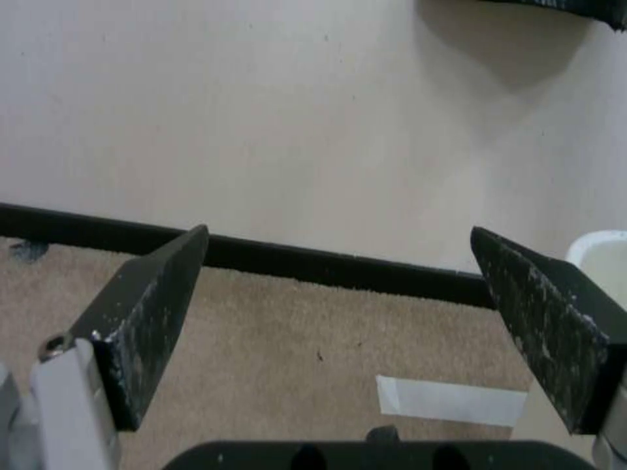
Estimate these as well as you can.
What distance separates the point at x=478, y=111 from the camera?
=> 19.1 inches
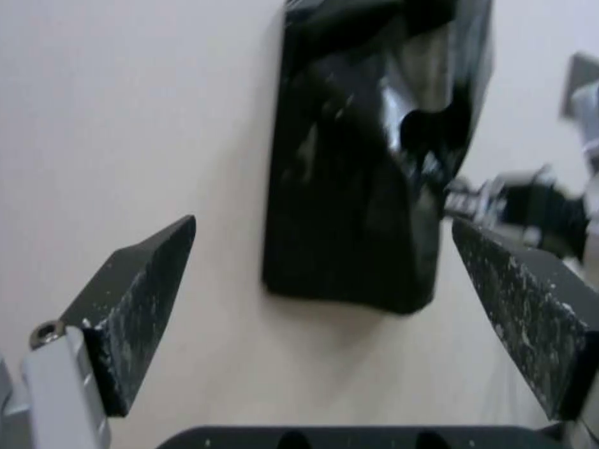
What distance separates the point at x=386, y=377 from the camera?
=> 22.7 inches
